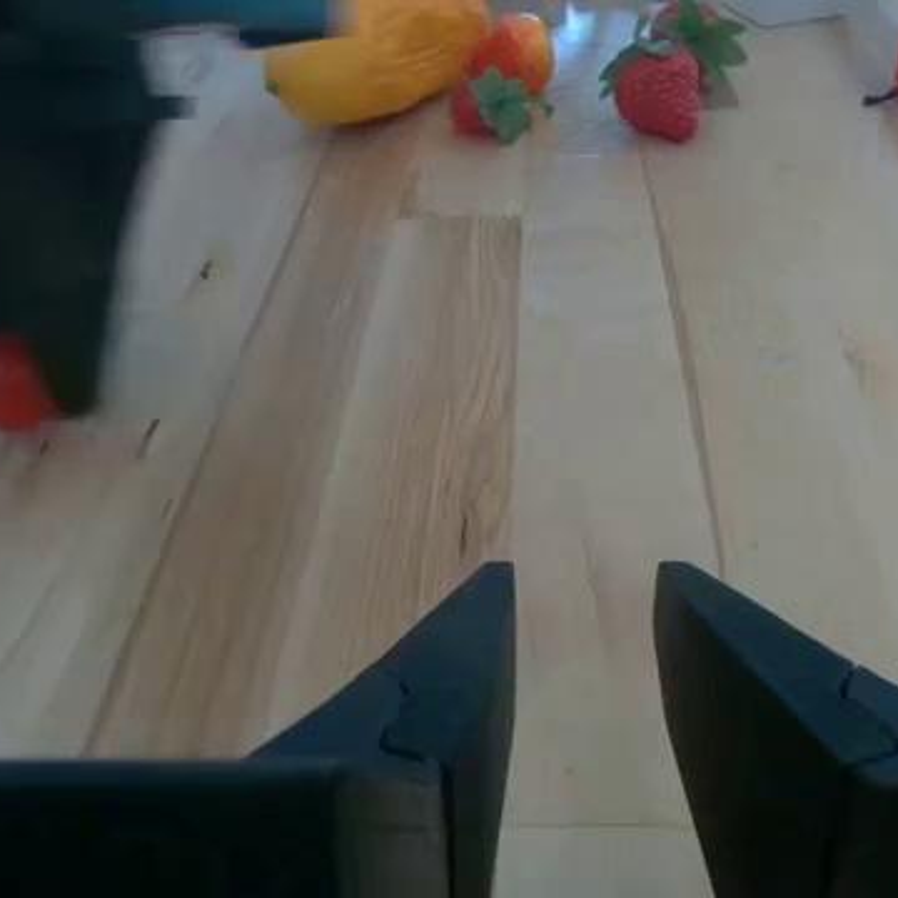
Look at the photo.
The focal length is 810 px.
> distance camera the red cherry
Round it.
Around 19cm.
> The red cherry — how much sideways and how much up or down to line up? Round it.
Left by 13cm, then up by 0cm.
